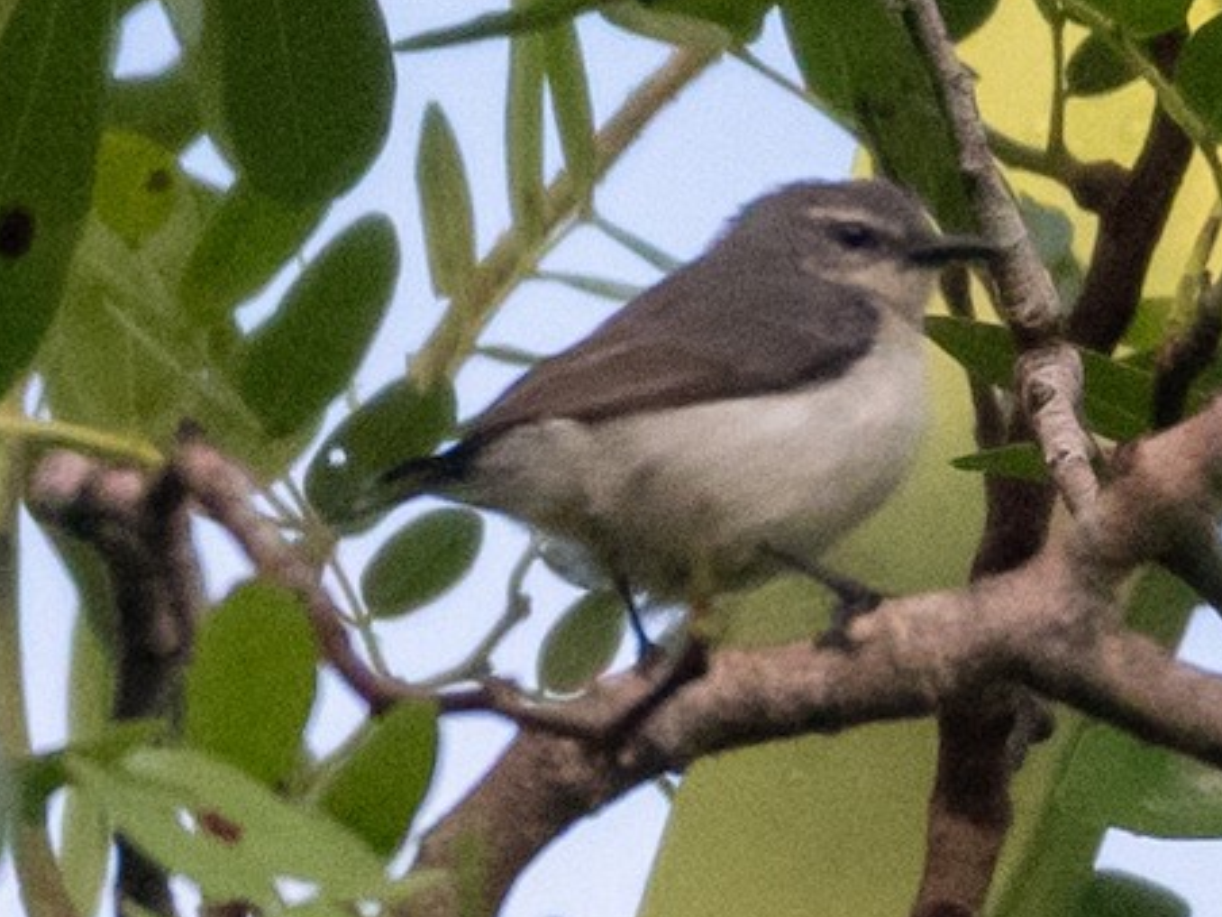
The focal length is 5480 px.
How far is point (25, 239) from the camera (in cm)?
53.1
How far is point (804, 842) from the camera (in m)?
0.578
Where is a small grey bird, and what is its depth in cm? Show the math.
Position in the image: (728, 401)
Edge pixels: (390, 493), (988, 247)
Span in pixels = √((988 − 390)² + (493 − 247)²) = 647 px
Actual span ≈ 10.0 cm
Distance = focal length × actual span ÷ span in pixels = 5480 × 10.0 ÷ 647 = 84.7 cm
